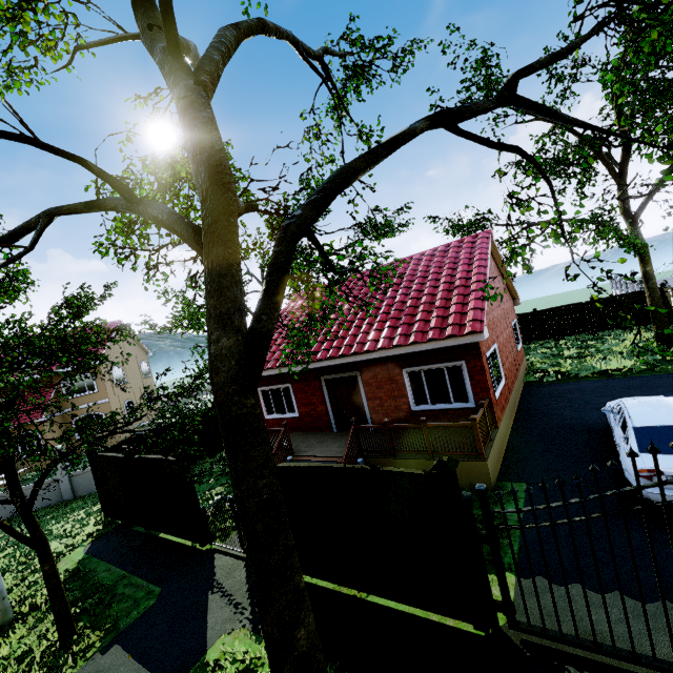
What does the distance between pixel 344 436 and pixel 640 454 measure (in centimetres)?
812

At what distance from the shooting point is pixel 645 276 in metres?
15.9

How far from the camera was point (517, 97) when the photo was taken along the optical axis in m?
4.39

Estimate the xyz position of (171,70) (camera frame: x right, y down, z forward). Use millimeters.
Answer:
(-1884, -3039, 3852)

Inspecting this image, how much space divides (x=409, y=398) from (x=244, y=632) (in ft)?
23.8

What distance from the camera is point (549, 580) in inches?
176

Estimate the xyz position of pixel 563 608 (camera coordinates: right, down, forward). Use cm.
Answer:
(337, 405, 501)

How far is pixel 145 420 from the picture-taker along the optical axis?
30.5 metres

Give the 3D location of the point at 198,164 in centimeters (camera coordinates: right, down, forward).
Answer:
(-145, -180, 353)

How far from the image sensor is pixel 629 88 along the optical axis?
5633 mm

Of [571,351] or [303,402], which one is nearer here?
[303,402]

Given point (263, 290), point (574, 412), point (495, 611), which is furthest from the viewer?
point (574, 412)

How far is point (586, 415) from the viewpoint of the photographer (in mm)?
10852

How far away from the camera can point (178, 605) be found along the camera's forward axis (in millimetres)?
7074

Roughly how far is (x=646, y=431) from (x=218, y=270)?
31.1 ft

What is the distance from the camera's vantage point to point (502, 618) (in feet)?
16.8

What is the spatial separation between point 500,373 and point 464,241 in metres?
5.57

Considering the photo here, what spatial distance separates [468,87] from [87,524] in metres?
22.7

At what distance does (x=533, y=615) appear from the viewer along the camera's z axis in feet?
16.5

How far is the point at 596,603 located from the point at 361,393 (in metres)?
7.98

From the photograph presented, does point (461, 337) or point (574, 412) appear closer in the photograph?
point (461, 337)

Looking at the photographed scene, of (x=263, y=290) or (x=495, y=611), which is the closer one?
(x=263, y=290)

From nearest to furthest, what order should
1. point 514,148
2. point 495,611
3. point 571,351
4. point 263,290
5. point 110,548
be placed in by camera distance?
point 263,290, point 514,148, point 495,611, point 110,548, point 571,351
